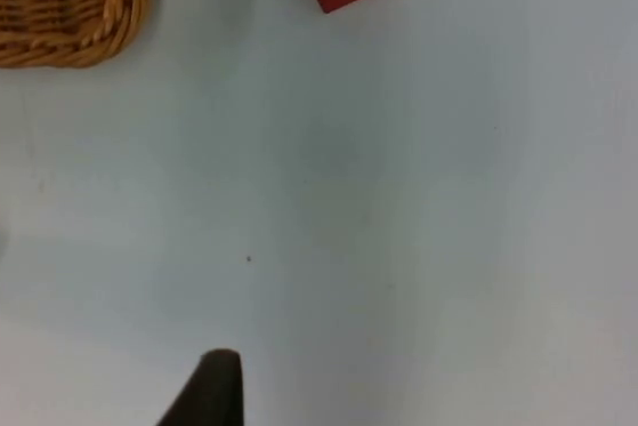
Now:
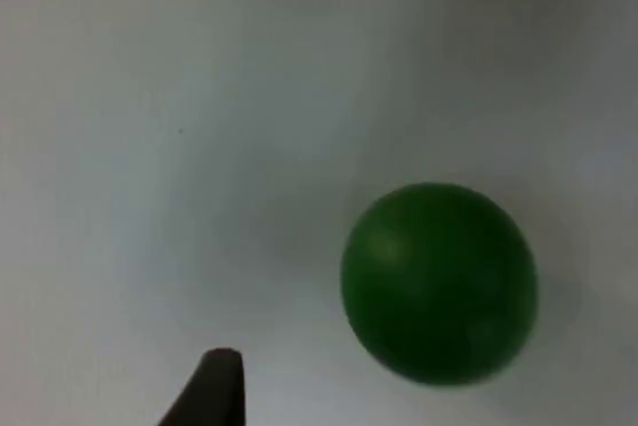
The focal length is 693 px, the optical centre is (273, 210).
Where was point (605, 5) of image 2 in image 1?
out of view
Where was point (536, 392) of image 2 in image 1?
[4, 292]
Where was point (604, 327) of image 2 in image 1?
[28, 248]
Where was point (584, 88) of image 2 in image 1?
out of view
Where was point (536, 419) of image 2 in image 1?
[7, 305]
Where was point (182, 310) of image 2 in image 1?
out of view
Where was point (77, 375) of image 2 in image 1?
out of view
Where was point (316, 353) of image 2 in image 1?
out of view
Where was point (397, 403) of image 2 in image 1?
out of view
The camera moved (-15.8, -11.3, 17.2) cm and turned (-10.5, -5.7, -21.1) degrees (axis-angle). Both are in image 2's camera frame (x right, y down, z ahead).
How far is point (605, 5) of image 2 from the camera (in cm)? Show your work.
In image 1: out of view, so can't triangulate
Depth ≈ 18.1 cm
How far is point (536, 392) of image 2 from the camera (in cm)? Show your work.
In image 1: (4, 292)
Lens distortion: small
Without the rotation = (4, 292) rotated by (10.5, 5.7, 21.1) degrees = (89, 79)
Disparity in x = 89 - 536 = -447 px
Pixels from centre = 89 - 273 = -184 px
Depth = (focal length * move right - pixels from centre * move ahead) / disparity = (693 * (-15.8) - (-184) * 17.2) / (-447) = (-10949.4 - (-3164.8)) / (-447) = -7784.6 / (-447) = 17.4 cm
